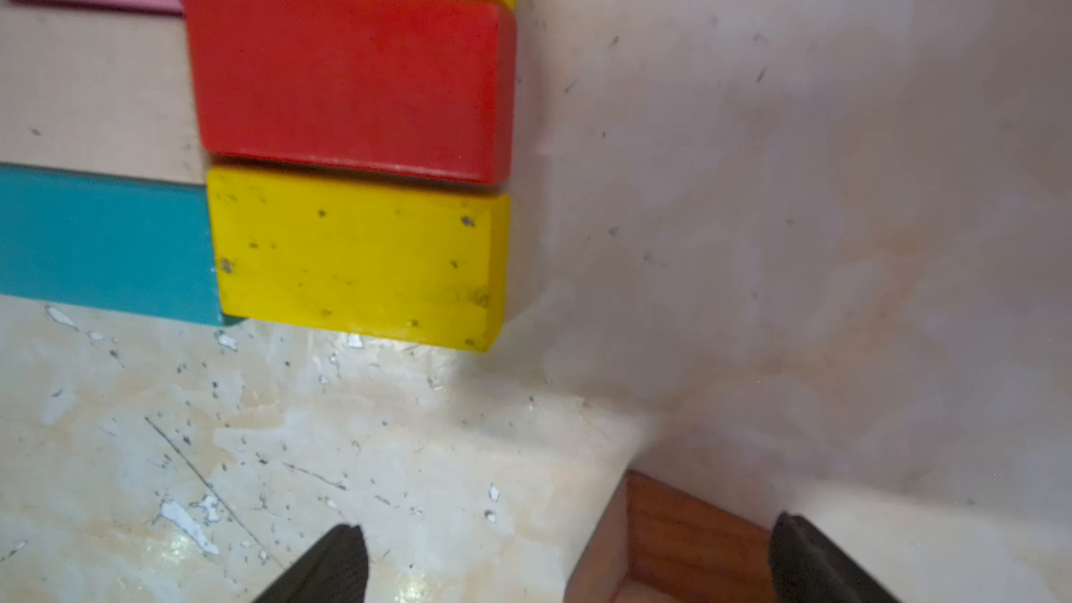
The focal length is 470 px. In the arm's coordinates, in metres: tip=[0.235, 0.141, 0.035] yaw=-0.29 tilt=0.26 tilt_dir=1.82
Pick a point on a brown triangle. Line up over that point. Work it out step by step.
Brown triangle: at (666, 600)
Spot straight below the gripper: (583, 458)
Gap right in the picture ≈ 0.021 m
Gap up in the picture ≈ -0.010 m
Picture right, in the arm's axes = (cos(yaw), sin(yaw)) = (cos(-0.29), sin(-0.29)) = (0.958, -0.286)
Picture up, in the arm's axes = (-sin(yaw), cos(yaw)) = (0.286, 0.958)
Move = gap right * picture right + gap up * picture up = 0.021 * (0.958, -0.286) + (-0.010) * (0.286, 0.958) = (0.017, -0.016) m
New position = tip + move = (0.235, 0.141) + (0.017, -0.016) = (0.252, 0.125) m
Distance to move = sqrt(0.017^2 + (-0.016)^2) = 0.023 m
Lined up already (within 0.02 m)? 0.023 >= 0.02, so no
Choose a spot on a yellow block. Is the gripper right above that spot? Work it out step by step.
Yellow block: at (355, 255)
Spot straight below the gripper: (583, 458)
Gap right in the picture ≈ -0.047 m
Gap up in the picture ≈ 0.053 m
Picture right, in the arm's axes = (cos(yaw), sin(yaw)) = (cos(-0.29), sin(-0.29)) = (0.958, -0.286)
Picture up, in the arm's axes = (-sin(yaw), cos(yaw)) = (0.286, 0.958)
Move = gap right * picture right + gap up * picture up = -0.047 * (0.958, -0.286) + 0.053 * (0.286, 0.958) = (-0.030, 0.064) m
New position = tip + move = (0.235, 0.141) + (-0.030, 0.064) = (0.205, 0.205) m
Distance to move = sqrt((-0.030)^2 + 0.064^2) = 0.071 m
Lined up (within 0.02 m)? 0.071 >= 0.02, so no
